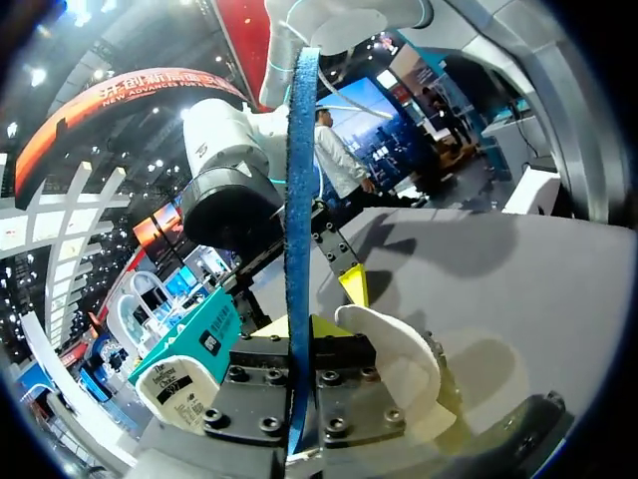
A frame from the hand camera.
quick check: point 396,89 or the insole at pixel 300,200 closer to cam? The insole at pixel 300,200.
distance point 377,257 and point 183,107 18.1 feet.
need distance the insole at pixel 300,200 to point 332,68 19.5 feet.
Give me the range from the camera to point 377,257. 1.4 feet.
